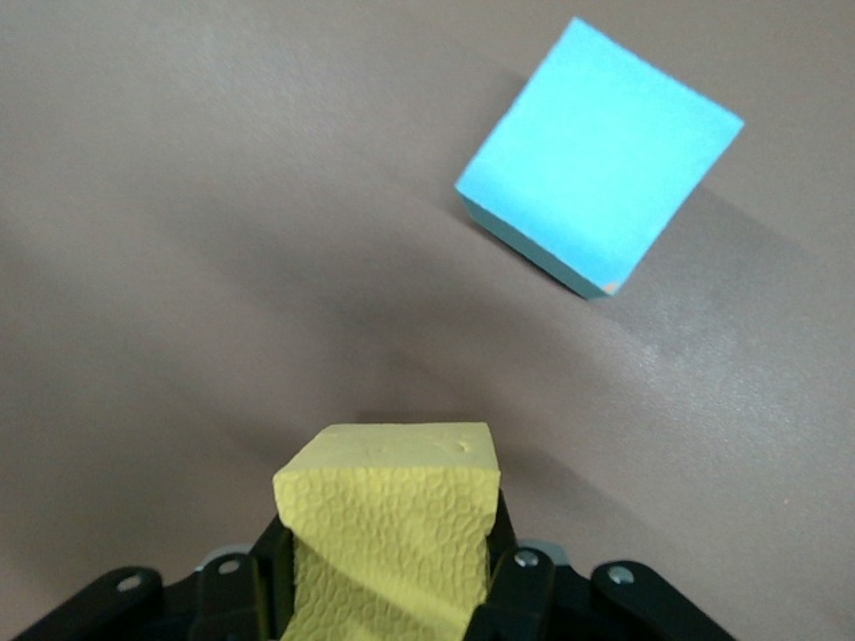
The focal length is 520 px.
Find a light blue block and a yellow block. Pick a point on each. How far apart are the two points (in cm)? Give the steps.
Light blue block: at (580, 176), depth ~ 15.4 cm
Yellow block: at (388, 506), depth ~ 12.7 cm
Gap across the image ~ 10.5 cm
Depth gap = 15.4 - 12.7 = 2.7 cm
Straight-line distance = sqrt(gap across the image**2 + depth gap**2) = sqrt(10.5**2 + 2.7**2) = 10.8 cm
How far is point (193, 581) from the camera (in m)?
0.116
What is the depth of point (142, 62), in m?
0.251
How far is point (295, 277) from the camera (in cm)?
23.4
